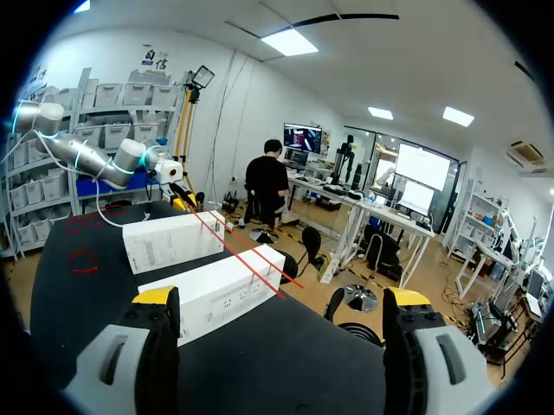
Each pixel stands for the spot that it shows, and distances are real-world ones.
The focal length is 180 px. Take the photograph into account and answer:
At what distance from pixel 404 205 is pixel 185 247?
1916 millimetres

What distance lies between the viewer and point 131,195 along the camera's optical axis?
5.579 feet

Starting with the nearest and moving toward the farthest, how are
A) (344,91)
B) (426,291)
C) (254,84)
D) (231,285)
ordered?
(231,285) < (426,291) < (254,84) < (344,91)

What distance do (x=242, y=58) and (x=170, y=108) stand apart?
1.715 metres

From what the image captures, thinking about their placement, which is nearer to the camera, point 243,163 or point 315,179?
point 315,179

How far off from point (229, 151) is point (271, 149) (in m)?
1.232

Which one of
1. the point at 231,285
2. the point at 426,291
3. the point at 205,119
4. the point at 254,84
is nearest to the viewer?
the point at 231,285

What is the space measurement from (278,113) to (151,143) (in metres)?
3.221

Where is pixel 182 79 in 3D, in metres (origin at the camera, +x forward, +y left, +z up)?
(1.297, 1.025, 1.368)

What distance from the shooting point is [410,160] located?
60.48 inches

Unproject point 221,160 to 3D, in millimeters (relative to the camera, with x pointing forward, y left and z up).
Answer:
(2706, 959, 813)

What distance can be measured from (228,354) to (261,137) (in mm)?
3365

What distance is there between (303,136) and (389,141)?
4019 mm

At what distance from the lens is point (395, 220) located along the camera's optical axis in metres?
1.418

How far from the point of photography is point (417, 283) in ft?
5.545

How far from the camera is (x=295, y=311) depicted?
357 millimetres

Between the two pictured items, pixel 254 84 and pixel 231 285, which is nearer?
pixel 231 285

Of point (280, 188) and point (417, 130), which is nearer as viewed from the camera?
point (280, 188)

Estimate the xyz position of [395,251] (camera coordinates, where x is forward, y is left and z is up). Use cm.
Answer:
(102.5, -75.4, -26.3)

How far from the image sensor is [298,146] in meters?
2.506

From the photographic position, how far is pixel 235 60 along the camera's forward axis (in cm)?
207.4

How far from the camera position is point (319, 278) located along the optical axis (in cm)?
161.1

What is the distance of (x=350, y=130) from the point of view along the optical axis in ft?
17.825
